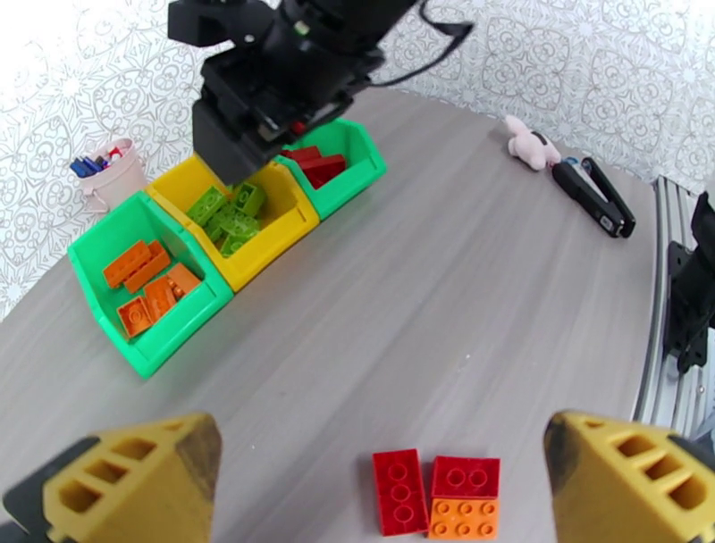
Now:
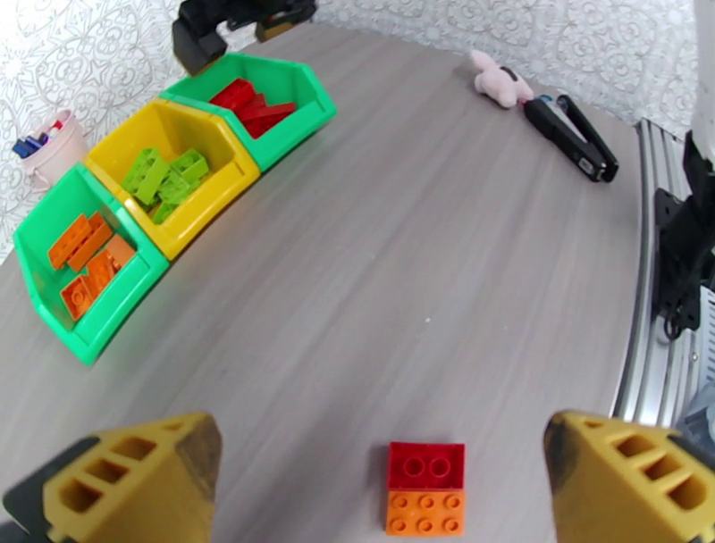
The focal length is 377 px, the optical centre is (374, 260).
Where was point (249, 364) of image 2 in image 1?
[308, 388]
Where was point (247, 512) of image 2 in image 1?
[296, 519]
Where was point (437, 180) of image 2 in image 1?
[476, 236]
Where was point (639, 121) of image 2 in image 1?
[656, 179]
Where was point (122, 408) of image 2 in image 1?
hidden
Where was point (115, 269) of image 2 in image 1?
[177, 294]
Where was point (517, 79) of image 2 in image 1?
[546, 143]
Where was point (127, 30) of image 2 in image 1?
[184, 70]
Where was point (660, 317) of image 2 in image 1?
[671, 356]
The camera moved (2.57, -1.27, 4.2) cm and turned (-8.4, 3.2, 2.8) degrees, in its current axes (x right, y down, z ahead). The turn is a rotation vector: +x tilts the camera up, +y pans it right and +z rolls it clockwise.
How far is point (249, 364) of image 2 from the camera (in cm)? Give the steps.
Same point in image 1: (308, 388)
Lens distortion: too large to triangulate
Depth ≈ 26.0 cm
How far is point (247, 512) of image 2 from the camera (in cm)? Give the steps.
Same point in image 1: (296, 519)
Lens distortion: too large to triangulate
Depth ≈ 19.7 cm
